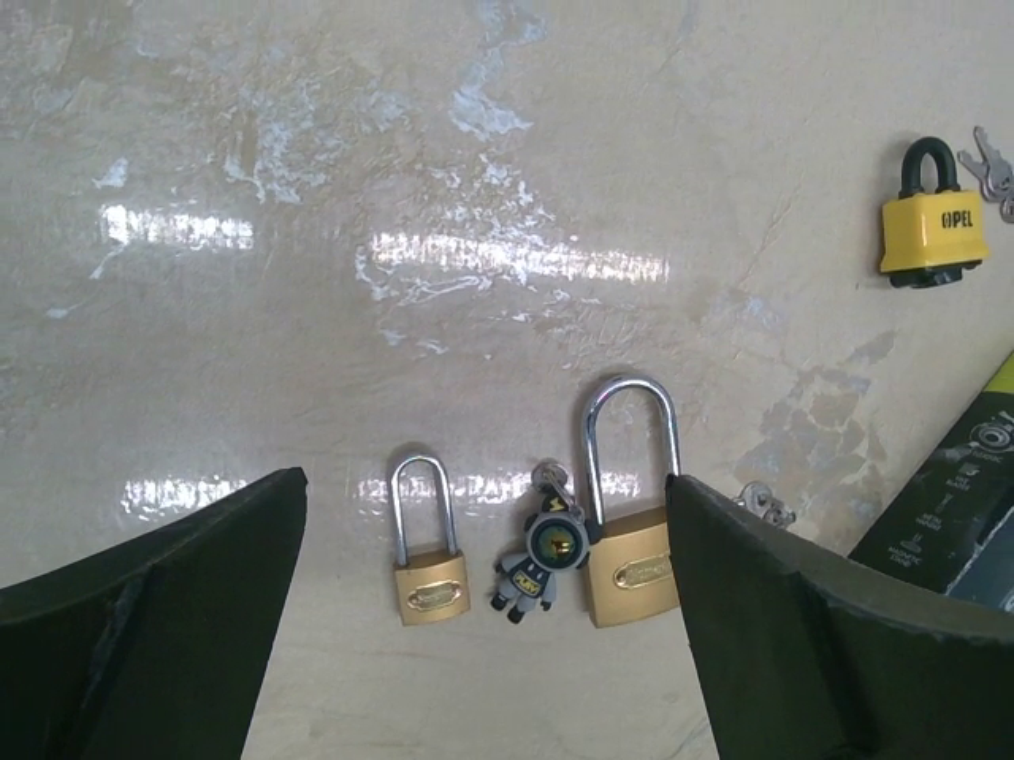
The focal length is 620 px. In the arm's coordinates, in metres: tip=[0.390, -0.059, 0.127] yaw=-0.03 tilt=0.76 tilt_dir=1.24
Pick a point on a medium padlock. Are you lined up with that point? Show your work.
Medium padlock: pixel (431, 578)
Going straight down, the gripper lands at: (419, 411)
Gap right in the picture: about 0.003 m
Gap up in the picture: about -0.070 m
Picture right, in the arm's axes = (cos(yaw), sin(yaw)) = (cos(-0.03), sin(-0.03)) = (1.000, -0.030)
Picture up, in the arm's axes = (-sin(yaw), cos(yaw)) = (0.030, 1.000)
Move = gap right * picture right + gap up * picture up = 0.003 * (1.000, -0.030) + (-0.070) * (0.030, 1.000) = (0.001, -0.070) m
Goal = tip + move = (0.390, -0.059) + (0.001, -0.070) = (0.391, -0.129) m
Distance to move = sqrt(0.001^2 + (-0.070)^2) = 0.070 m
Lined up (within 0.02 m)? 0.070 >= 0.02, so no
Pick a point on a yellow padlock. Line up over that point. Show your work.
Yellow padlock: pixel (935, 241)
Going straight down, the gripper lands at: (419, 411)
Gap right in the picture: about 0.237 m
Gap up in the picture: about 0.074 m
Picture right, in the arm's axes = (cos(yaw), sin(yaw)) = (cos(-0.03), sin(-0.03)) = (1.000, -0.030)
Picture up, in the arm's axes = (-sin(yaw), cos(yaw)) = (0.030, 1.000)
Move = gap right * picture right + gap up * picture up = 0.237 * (1.000, -0.030) + 0.074 * (0.030, 1.000) = (0.239, 0.067) m
Goal = tip + move = (0.390, -0.059) + (0.239, 0.067) = (0.629, 0.008) m
Distance to move = sqrt(0.239^2 + 0.067^2) = 0.248 m
Lined up before the move (within 0.02 m)? 0.248 >= 0.02, so no
